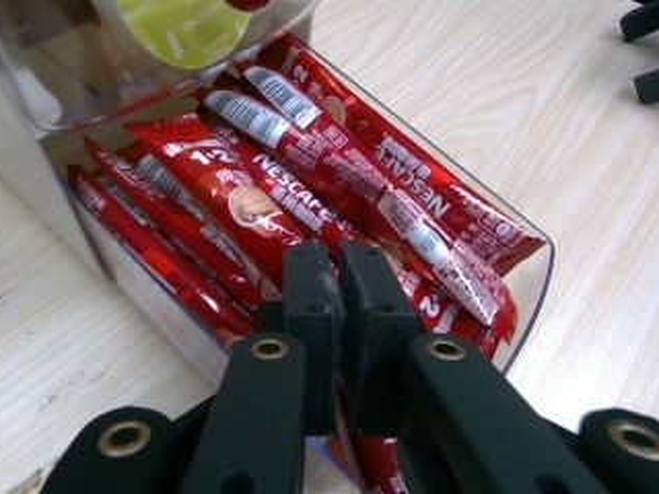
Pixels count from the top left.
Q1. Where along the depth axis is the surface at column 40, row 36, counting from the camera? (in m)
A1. 0.10 m

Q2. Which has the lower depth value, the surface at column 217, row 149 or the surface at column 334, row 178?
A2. the surface at column 217, row 149

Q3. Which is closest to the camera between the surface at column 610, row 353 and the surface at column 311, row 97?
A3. the surface at column 311, row 97

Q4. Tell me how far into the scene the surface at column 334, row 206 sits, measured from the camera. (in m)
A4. 0.17 m

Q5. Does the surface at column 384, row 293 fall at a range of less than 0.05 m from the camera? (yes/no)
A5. no

